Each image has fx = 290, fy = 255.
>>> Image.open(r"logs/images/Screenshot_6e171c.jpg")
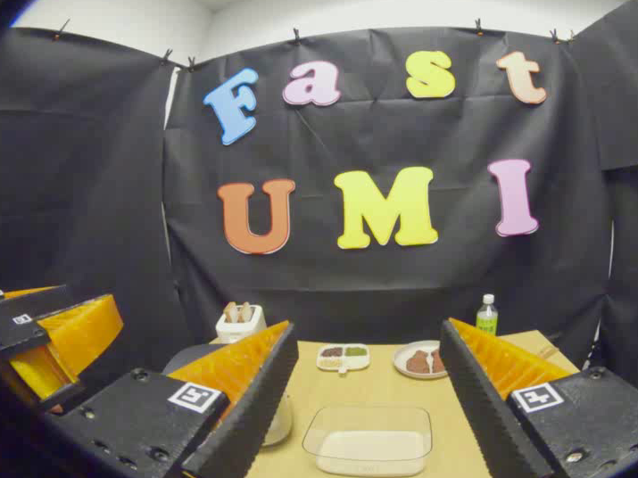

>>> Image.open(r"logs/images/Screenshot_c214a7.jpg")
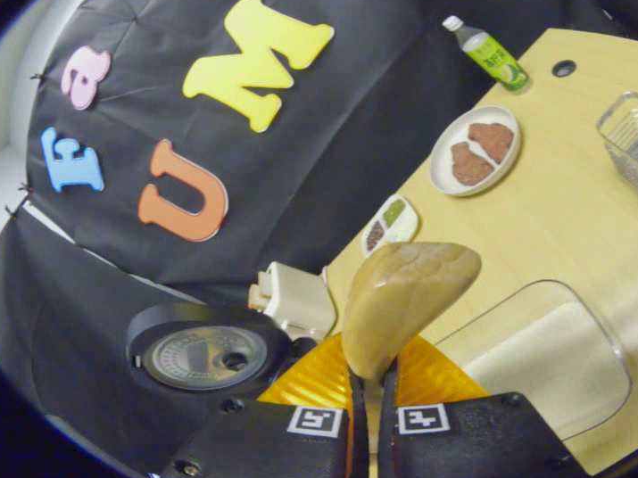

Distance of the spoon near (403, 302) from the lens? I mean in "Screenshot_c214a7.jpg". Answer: Roughly 7.7 cm from the viewpoint.
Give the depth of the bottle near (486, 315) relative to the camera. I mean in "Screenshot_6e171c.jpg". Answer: Somewhere near 67.3 cm.
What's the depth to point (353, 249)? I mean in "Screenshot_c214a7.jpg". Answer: Roughly 73.0 cm from the viewpoint.
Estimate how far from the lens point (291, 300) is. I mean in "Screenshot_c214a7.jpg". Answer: Roughly 59.3 cm.
